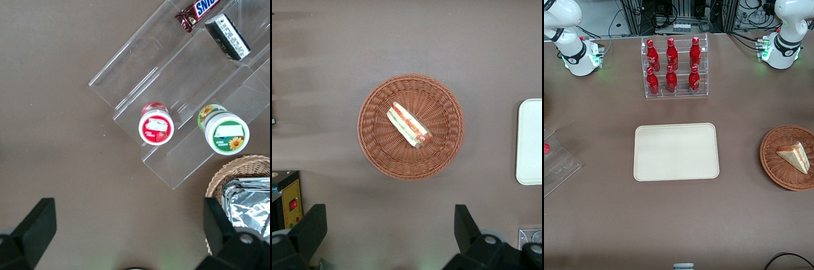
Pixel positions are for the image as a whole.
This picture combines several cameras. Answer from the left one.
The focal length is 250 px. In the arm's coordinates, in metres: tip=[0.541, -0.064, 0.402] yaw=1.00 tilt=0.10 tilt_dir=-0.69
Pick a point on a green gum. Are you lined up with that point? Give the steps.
Green gum: pixel (225, 130)
Going straight down, the gripper lands at: (145, 94)
Gap right in the image ~ 0.109 m
Gap up in the image ~ -0.013 m
Image right, in the arm's axes = (cos(yaw), sin(yaw)) = (cos(1.00), sin(1.00)) = (0.540, 0.841)
Image up, in the arm's axes = (-sin(yaw), cos(yaw)) = (-0.841, 0.540)
Move = gap right * image right + gap up * image up = 0.109 * (0.540, 0.841) + (-0.013) * (-0.841, 0.540) = (0.070, 0.085) m
New position = tip + move = (0.541, -0.064) + (0.070, 0.085) = (0.611, 0.021) m
Distance to move = sqrt(0.070**2 + 0.085**2) = 0.110 m
Lined up (within 0.02 m)? 0.110 >= 0.02, so no
